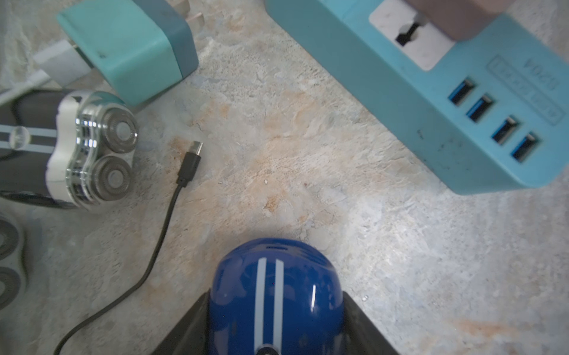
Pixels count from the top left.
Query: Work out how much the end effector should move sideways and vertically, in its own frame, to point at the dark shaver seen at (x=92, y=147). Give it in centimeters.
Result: 8.1 centimeters to the left and 6.3 centimeters up
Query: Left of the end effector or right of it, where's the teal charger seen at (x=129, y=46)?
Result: Left
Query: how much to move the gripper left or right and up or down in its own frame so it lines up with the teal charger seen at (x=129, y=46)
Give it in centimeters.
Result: 6.6 centimeters to the left and 10.0 centimeters up
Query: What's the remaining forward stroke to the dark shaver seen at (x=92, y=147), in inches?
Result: Approximately 0.9 inches
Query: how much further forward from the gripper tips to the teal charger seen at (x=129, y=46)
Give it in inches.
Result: Approximately 1.7 inches
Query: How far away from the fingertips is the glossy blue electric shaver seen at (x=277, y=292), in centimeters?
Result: Approximately 3.0 centimeters
